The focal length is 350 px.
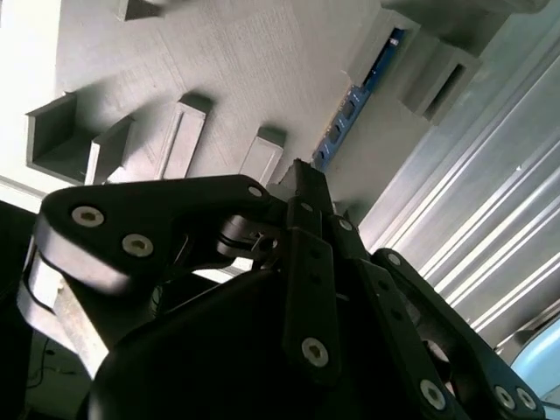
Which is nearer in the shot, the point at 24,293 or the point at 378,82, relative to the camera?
the point at 24,293

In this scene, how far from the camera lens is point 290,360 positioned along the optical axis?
6.2 cm

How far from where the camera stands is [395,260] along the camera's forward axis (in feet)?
0.41

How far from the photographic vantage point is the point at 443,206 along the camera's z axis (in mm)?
237

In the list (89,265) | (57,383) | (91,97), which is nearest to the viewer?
(89,265)

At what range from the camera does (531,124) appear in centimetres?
20.6

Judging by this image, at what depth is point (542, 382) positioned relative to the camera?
27.2 centimetres

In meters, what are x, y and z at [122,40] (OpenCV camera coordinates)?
(-0.082, -0.088, 0.180)

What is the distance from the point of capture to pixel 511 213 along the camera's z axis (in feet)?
0.79

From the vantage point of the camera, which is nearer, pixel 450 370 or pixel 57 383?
pixel 450 370

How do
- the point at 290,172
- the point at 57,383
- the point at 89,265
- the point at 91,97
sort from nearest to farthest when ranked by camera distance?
1. the point at 89,265
2. the point at 290,172
3. the point at 91,97
4. the point at 57,383

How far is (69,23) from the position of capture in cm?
17.7

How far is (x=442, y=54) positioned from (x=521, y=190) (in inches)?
4.80

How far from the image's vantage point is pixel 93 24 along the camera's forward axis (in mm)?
177

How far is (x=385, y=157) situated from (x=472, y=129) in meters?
0.06

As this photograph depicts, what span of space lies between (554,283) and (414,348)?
0.27m

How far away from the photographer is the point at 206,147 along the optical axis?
8.33 inches

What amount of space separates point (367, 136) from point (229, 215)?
126mm

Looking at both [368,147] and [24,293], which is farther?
[368,147]

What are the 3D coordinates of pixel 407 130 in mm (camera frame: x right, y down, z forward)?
(75, -45, 203)

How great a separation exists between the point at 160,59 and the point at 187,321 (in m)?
0.16

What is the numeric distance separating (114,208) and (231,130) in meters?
0.13

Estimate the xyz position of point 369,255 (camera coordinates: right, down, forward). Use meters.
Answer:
(0.033, 0.018, 0.126)
